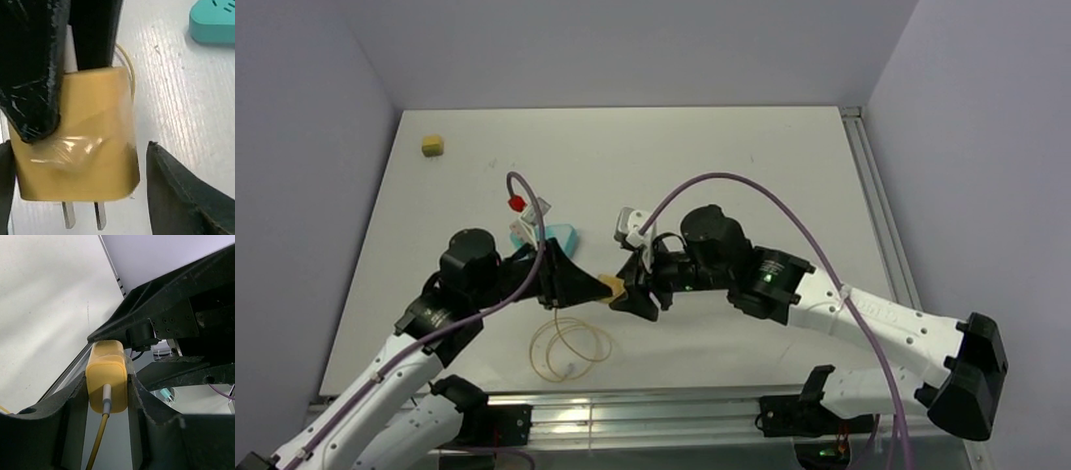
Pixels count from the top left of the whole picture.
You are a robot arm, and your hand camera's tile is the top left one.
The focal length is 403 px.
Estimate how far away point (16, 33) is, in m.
0.116
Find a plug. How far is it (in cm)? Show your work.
Location: (84, 115)
Edge pixels: (47, 201), (124, 67)
Size in the image = √((124 − 47)² + (201 − 67)²) = 155 px
Actual size ≈ 5.1 cm
Distance from the camera = focal length × actual size / size in the image = 403 × 5.1 / 155 = 13.3 cm
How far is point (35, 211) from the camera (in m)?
0.364
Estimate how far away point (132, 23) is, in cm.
41.0
